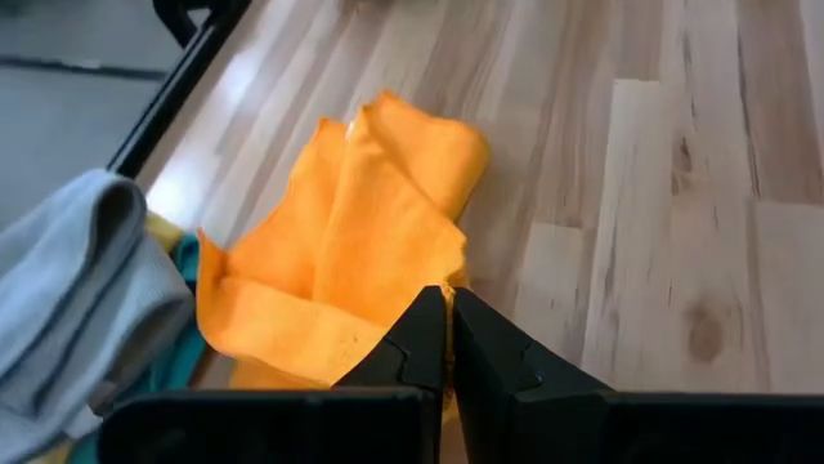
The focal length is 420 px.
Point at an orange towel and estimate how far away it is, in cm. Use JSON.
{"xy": [307, 291], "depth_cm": 28.3}
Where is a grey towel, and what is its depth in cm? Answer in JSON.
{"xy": [90, 279], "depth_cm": 24.6}
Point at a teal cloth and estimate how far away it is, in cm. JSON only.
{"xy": [168, 375], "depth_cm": 27.0}
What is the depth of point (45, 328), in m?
0.24
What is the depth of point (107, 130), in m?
1.82
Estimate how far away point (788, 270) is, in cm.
24.8
